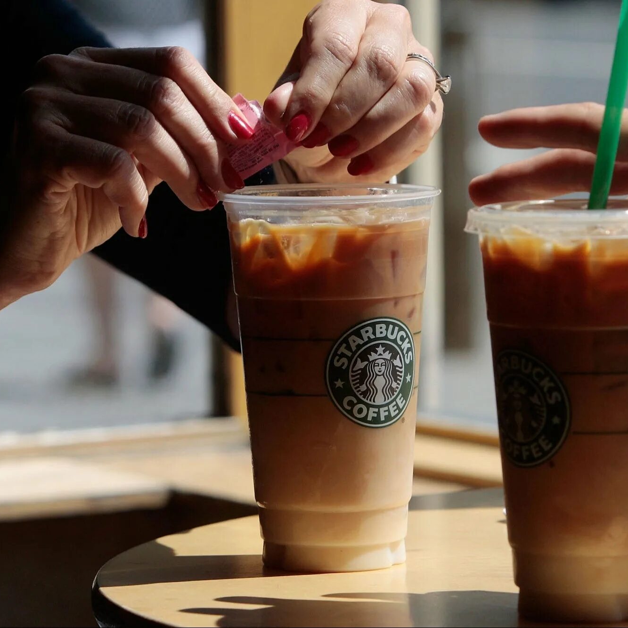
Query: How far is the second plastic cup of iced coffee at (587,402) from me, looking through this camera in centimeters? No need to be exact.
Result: 66 cm
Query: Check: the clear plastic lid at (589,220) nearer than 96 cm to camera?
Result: Yes
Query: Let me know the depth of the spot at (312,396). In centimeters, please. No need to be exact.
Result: 75 cm
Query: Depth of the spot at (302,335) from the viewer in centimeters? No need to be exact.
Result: 74 cm
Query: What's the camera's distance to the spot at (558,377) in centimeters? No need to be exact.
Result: 66 cm
